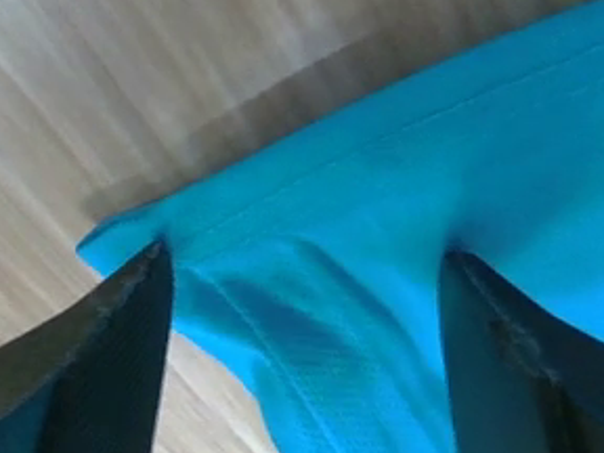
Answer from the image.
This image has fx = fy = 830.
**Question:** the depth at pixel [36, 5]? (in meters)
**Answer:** The camera is 0.127 m from pixel [36, 5].

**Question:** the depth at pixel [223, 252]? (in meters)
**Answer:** The camera is 0.151 m from pixel [223, 252].

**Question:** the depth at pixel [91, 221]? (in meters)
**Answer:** The camera is 0.159 m from pixel [91, 221].

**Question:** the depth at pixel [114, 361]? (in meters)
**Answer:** The camera is 0.109 m from pixel [114, 361].

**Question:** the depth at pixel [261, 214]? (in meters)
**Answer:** The camera is 0.145 m from pixel [261, 214].

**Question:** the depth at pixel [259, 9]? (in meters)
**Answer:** The camera is 0.122 m from pixel [259, 9].

